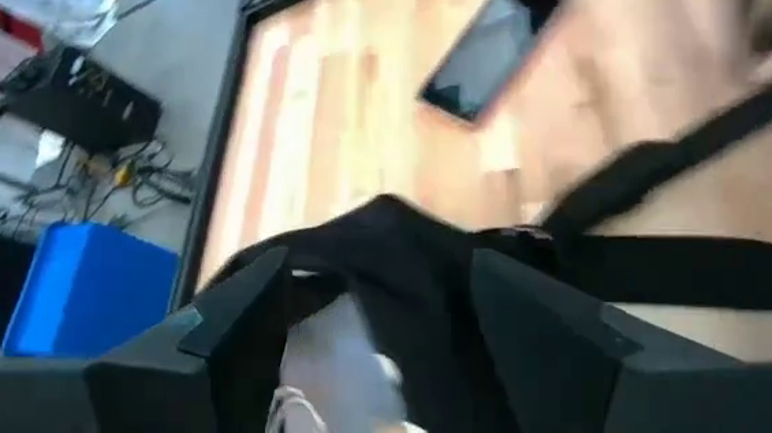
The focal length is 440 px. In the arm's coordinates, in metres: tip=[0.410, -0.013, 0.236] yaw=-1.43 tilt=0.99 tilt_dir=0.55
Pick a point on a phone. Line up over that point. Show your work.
Phone: at (488, 55)
Going straight down, the gripper lands at: (552, 378)
Gap right in the picture ≈ 0.008 m, after correcting for the viewing angle (in raw pixels, the point is left of the landing spot)
Gap up in the picture ≈ 0.283 m
Picture right, in the arm's axes = (cos(yaw), sin(yaw)) = (cos(-1.43), sin(-1.43)) = (0.140, -0.990)
Picture up, in the arm's axes = (-sin(yaw), cos(yaw)) = (0.990, 0.140)
Move = gap right × picture right + gap up × picture up = 0.008 × (0.140, -0.990) + 0.283 × (0.990, 0.140) = (0.281, 0.032) m
Goal = tip + move = (0.410, -0.013) + (0.281, 0.032) = (0.691, 0.019) m
Distance to move = √(0.281² + 0.032²) = 0.283 m
Lined up before the move (within 0.02 m)? 0.283 ≥ 0.02, so no
